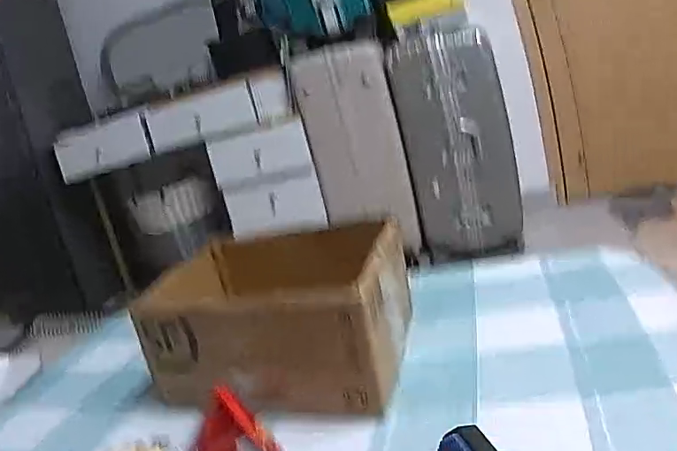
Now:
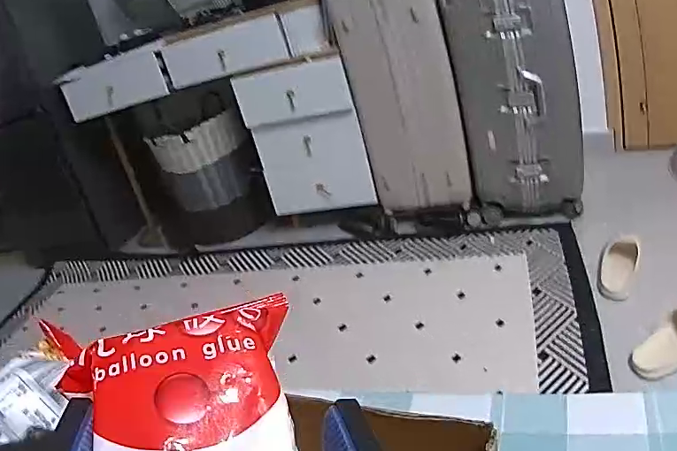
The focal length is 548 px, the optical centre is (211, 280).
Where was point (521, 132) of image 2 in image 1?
[463, 180]
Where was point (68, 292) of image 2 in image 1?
[46, 344]
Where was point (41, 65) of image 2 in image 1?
[36, 132]
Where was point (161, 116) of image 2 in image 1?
[141, 184]
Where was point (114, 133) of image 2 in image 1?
[99, 199]
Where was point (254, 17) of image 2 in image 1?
[227, 85]
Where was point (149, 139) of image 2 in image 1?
[131, 201]
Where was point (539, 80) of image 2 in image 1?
[476, 133]
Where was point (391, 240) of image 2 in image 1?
hidden
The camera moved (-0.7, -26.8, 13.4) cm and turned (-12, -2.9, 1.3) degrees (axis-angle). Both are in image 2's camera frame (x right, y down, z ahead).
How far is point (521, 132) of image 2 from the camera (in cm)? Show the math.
Same point in image 1: (463, 180)
Lens distortion: too large to triangulate
Depth by eye ≈ 146.8 cm
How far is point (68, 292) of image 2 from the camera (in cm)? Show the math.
Same point in image 1: (46, 344)
Lens distortion: small
Without the rotation = (46, 344) rotated by (12, 2.9, -1.3) degrees = (77, 232)
Shift in y = 232 - 292 = -60 px
Pixels from centre = 232 - 280 = -48 px
Depth = (focal length · move down - pixels from centre · move ahead) / shift = (548 · (-26.8) - (-48) · 13.4) / (-60) = (-14686.4 - (-643.2)) / (-60) = -14043.2 / (-60) = 234.1 cm
